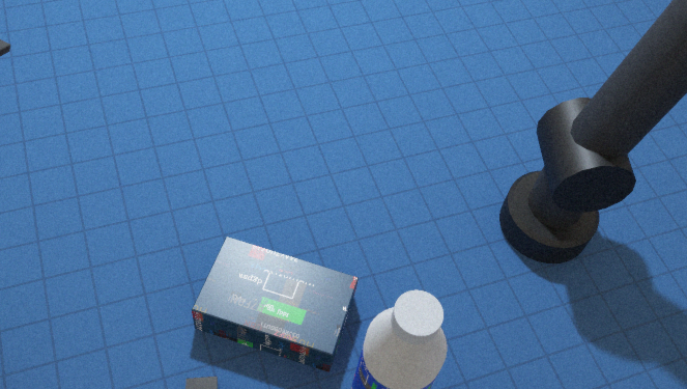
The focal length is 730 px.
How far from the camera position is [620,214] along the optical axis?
678mm

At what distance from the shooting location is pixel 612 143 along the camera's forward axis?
20.80 inches

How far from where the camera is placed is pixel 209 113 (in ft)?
2.306

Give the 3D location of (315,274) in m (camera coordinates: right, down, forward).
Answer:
(-0.022, 0.063, 0.573)

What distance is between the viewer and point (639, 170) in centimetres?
71.1

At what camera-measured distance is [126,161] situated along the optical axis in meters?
0.662

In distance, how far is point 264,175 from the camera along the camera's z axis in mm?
666

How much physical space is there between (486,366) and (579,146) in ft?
0.614

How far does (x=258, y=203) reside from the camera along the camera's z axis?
648mm

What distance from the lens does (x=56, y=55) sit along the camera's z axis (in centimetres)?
72.8

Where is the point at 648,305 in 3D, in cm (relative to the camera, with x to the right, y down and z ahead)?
(26.2, 9.6, 62.5)

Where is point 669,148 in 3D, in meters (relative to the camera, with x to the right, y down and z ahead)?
(0.329, -0.046, 0.732)

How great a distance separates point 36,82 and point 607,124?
1.714 ft

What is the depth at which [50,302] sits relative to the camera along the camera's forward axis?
576 mm
